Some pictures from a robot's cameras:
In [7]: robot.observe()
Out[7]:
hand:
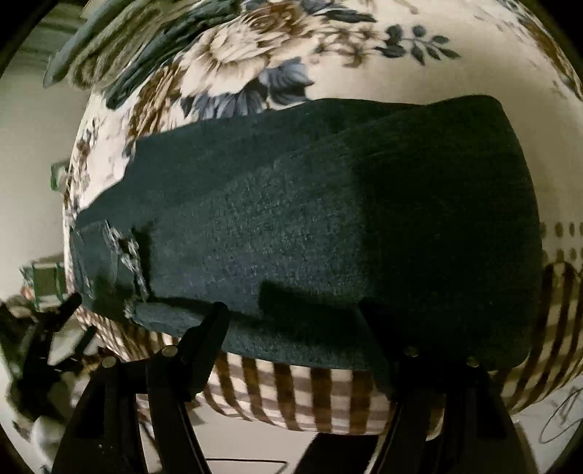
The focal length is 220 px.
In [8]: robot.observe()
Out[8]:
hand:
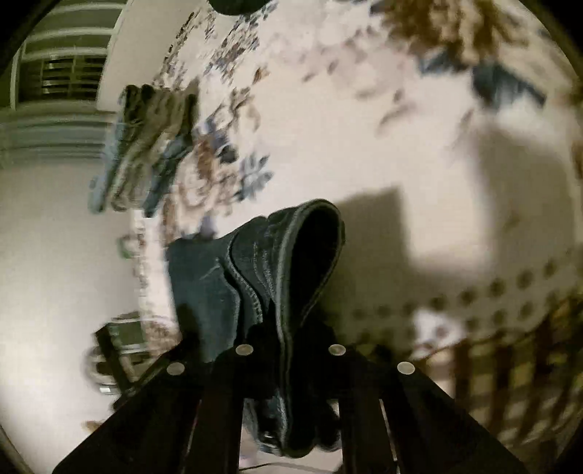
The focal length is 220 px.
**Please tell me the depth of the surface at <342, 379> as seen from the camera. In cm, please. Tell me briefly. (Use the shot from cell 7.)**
12.2 cm from the camera.

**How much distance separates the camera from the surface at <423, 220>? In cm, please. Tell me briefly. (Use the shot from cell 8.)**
About 11.2 cm.

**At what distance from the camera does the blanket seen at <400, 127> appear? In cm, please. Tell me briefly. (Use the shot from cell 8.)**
11.7 cm.

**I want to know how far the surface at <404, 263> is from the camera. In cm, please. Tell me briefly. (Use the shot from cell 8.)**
Its depth is about 12.2 cm.

